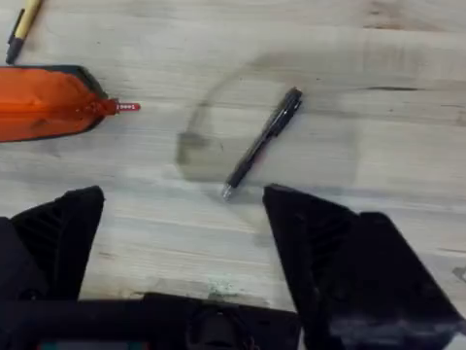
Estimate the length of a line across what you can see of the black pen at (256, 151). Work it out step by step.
True span ≈ 14.5 cm
Endpoints: (223, 198), (299, 91)
Span in pixels = √((299 - 223)² + (198 - 91)²) = 131 px
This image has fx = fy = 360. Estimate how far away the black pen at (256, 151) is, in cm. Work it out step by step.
Depth = focal length · true span / span in pixels = 360 · 14.5 / 131 = 39.8 cm
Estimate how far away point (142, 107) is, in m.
0.411
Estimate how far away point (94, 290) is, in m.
0.474
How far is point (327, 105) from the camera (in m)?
0.383
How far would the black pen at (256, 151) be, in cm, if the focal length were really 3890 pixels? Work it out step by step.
Depth = focal length · true span / span in pixels = 3890 · 14.5 / 131 = 430.6 cm
